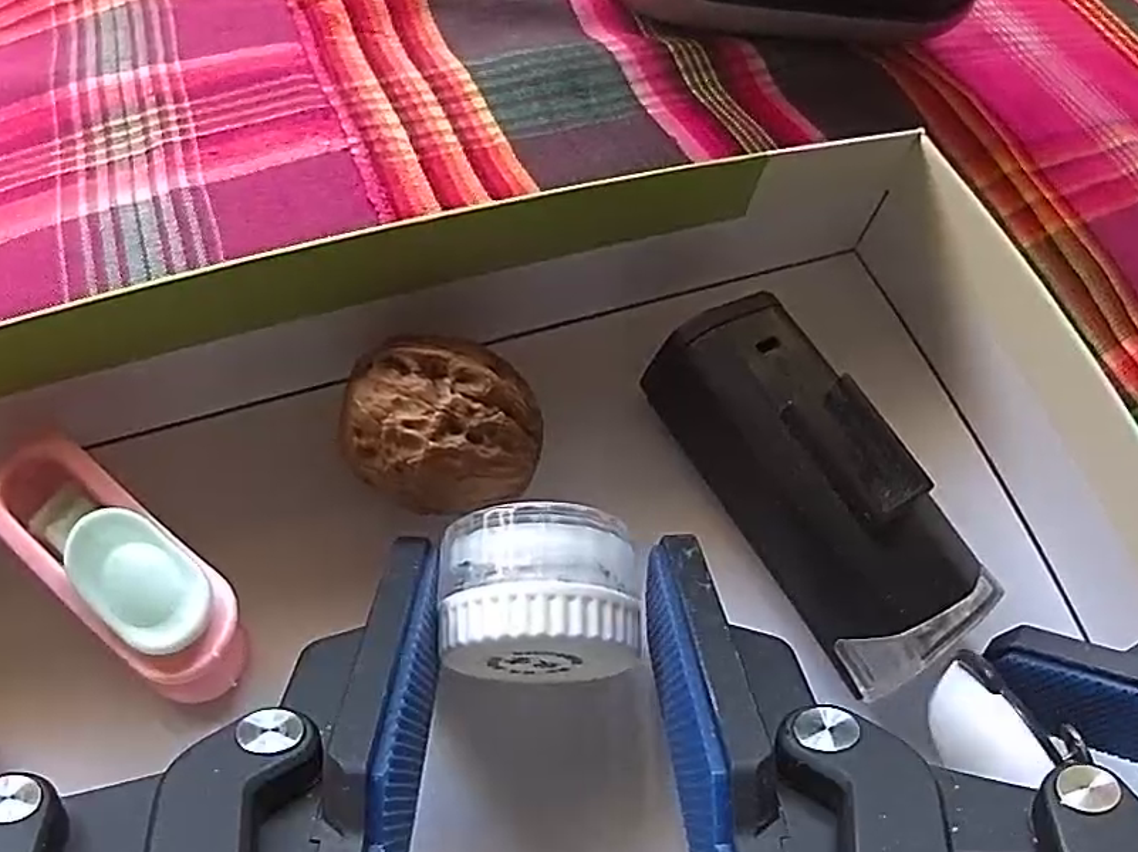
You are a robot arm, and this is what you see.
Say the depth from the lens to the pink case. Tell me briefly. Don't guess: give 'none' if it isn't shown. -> Somewhere near 100 mm.
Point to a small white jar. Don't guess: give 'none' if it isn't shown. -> (539, 594)
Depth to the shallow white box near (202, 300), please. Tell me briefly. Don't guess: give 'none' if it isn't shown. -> Maybe 117 mm.
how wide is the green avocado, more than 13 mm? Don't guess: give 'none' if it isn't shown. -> none
